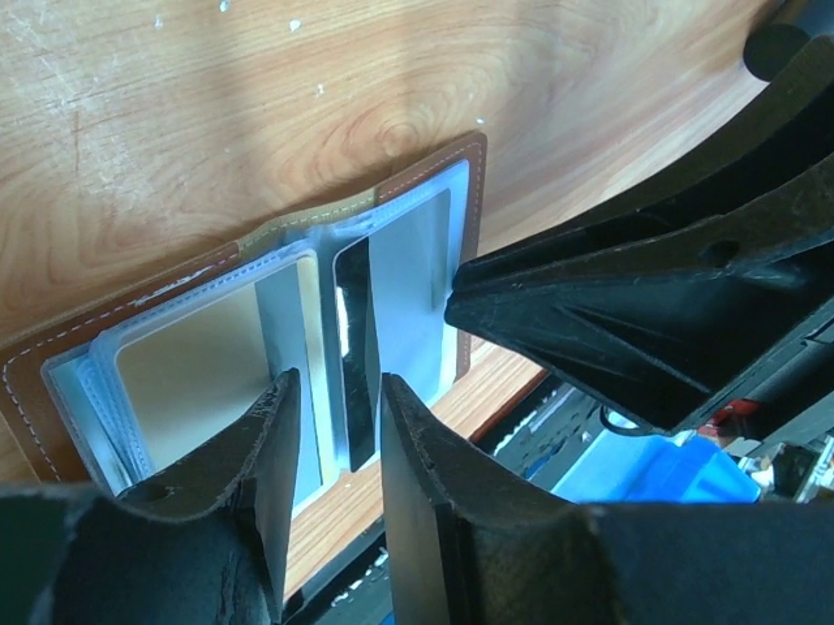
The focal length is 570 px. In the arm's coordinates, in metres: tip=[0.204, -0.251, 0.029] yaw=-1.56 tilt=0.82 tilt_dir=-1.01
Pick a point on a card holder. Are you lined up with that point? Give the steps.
Card holder: pixel (313, 298)
Where the gripper would land if lowered vertically: (308, 363)
Gap right in the picture ≈ 0.001 m
Gap up in the picture ≈ 0.020 m
Picture right, in the arm's axes = (cos(yaw), sin(yaw)) = (cos(-1.56), sin(-1.56)) = (0.011, -1.000)
Picture up, in the arm's axes = (-sin(yaw), cos(yaw)) = (1.000, 0.011)
Move = gap right × picture right + gap up × picture up = 0.001 × (0.011, -1.000) + 0.020 × (1.000, 0.011) = (0.020, -0.001) m
Goal = tip + move = (0.204, -0.251) + (0.020, -0.001) = (0.224, -0.252) m
Length of the move = √(0.020² + (-0.001)²) = 0.02002 m
Lined up (within 0.02 m)? 0.02002 ≥ 0.02, so no
